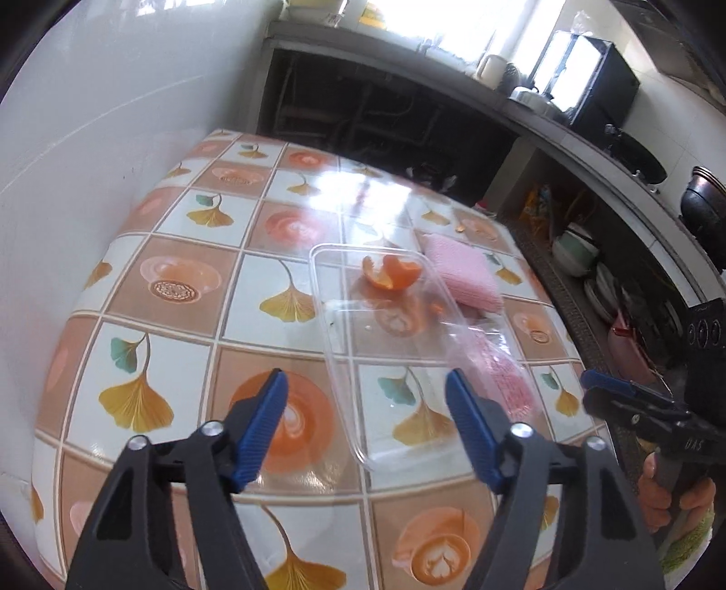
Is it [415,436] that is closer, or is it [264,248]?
[415,436]

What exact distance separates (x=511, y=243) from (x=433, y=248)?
0.815 ft

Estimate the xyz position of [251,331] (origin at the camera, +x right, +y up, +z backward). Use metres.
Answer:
(-0.080, -0.018, -0.190)

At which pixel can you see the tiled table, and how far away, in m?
[181, 317], 0.171 m

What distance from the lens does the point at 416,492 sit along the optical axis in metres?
0.151

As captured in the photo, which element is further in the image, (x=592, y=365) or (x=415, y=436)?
(x=592, y=365)

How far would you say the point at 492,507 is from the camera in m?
0.151

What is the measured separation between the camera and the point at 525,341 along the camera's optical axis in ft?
0.937

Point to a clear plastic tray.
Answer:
(386, 363)

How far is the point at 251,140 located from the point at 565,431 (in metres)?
0.631

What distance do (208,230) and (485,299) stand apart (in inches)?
11.08

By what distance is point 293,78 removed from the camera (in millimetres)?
985

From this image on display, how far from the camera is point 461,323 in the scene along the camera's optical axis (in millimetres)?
267

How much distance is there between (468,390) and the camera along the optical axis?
0.308ft

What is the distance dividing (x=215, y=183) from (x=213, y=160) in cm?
8.0

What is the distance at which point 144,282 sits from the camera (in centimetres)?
17.2

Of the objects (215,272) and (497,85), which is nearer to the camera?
(215,272)

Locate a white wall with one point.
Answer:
(91, 135)

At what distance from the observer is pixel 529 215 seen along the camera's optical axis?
88.3 cm

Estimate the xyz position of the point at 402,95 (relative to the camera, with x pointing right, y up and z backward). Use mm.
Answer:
(179, 961, -997)
